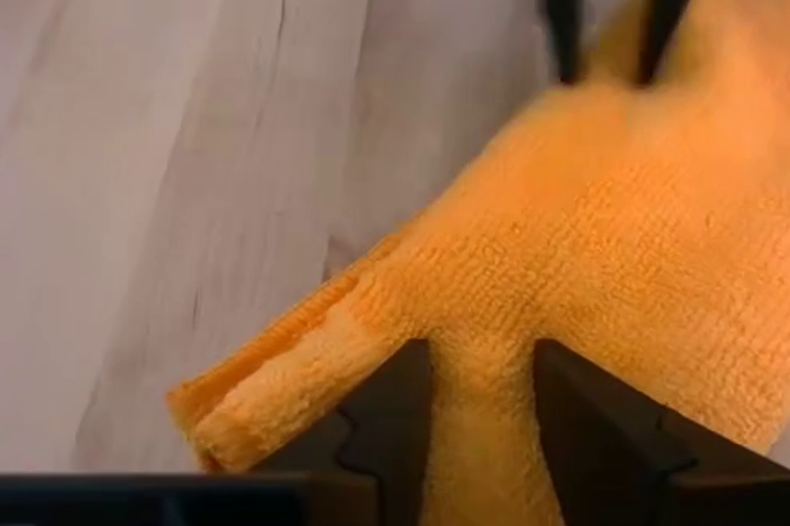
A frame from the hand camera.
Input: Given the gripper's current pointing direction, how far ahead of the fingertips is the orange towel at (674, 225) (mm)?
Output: 19
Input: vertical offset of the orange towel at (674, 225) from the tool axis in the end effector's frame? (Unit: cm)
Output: up: 2.4
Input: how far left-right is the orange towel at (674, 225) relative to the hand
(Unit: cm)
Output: right: 4.2
